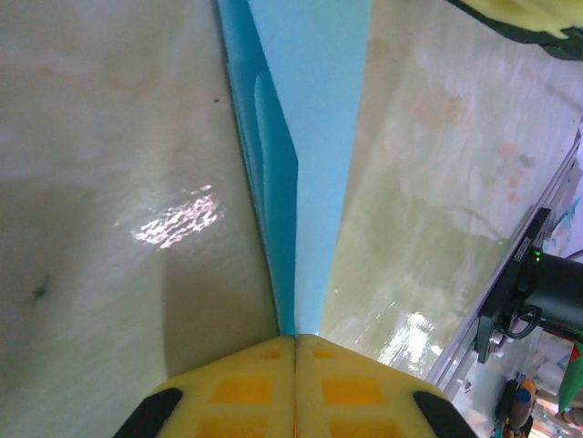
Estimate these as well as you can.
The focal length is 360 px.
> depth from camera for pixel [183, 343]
Around 6.9 cm
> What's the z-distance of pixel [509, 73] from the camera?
Around 18.2 cm
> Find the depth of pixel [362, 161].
Around 10.0 cm
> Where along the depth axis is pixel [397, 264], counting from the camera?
Around 13.8 cm
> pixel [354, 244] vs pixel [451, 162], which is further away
Pixel [451, 162]
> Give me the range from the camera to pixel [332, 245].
Around 9.4 cm
